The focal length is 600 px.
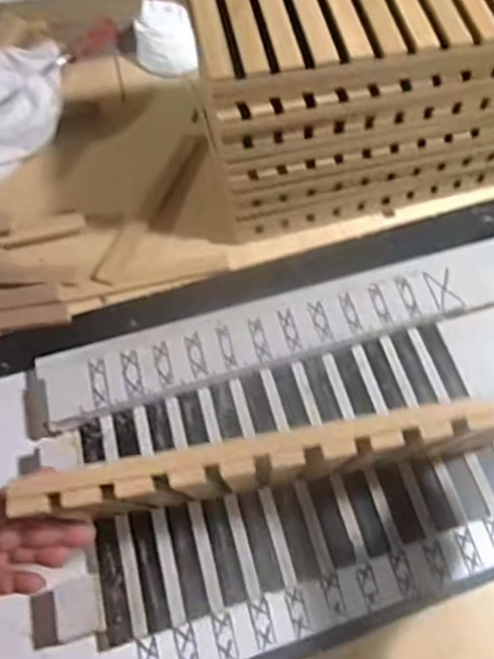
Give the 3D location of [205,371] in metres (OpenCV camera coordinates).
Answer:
(-0.038, 0.038, 0.575)

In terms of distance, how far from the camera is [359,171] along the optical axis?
63.4 centimetres

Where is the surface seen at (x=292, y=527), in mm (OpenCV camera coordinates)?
(41, 169, 534)

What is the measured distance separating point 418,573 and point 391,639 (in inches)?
2.29

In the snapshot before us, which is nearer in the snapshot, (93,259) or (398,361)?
(398,361)

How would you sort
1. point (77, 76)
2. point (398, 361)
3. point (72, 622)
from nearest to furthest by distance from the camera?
point (72, 622)
point (398, 361)
point (77, 76)

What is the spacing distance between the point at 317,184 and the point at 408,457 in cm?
29.7

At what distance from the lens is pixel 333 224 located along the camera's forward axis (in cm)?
69.4

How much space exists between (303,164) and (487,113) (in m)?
0.202

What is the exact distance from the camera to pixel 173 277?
683 millimetres

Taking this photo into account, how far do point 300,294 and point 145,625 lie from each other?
1.039ft

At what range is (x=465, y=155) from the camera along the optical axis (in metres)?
0.646

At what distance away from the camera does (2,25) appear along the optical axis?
83.0cm

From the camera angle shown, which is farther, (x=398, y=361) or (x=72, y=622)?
(x=398, y=361)

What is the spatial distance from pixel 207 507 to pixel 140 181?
425mm

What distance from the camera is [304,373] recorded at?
1.929ft

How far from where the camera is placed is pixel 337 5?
52.2 centimetres

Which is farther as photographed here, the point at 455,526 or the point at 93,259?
the point at 93,259

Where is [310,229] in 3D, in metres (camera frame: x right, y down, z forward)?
(0.075, -0.119, 0.696)

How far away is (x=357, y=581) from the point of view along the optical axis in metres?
0.526

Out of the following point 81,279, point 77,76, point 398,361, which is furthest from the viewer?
point 77,76

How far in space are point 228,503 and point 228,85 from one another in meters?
0.364

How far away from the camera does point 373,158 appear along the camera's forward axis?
61.9cm
